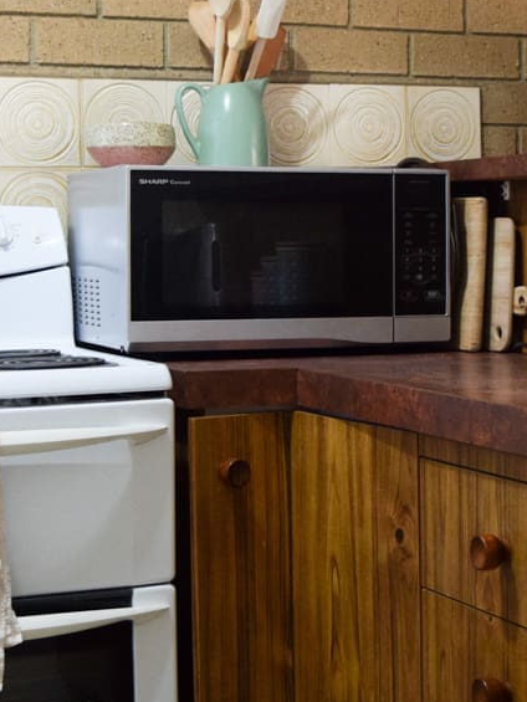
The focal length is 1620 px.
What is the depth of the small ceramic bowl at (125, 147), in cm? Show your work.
Edges: (86, 146), (175, 143)
True span ≈ 16.4 cm
Apparent span = √((175 − 86)² + (146 − 143)²) = 89 px
Distance = focal length × true span / apparent span = 1620 × 16.4 / 89 = 298.5 cm
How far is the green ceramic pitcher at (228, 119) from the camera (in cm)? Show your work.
Edges: (175, 121), (267, 121)
True span ≈ 16.8 cm
Apparent span = 267 − 175 = 92 px
Distance = focal length × true span / apparent span = 1620 × 16.8 / 92 = 295.8 cm
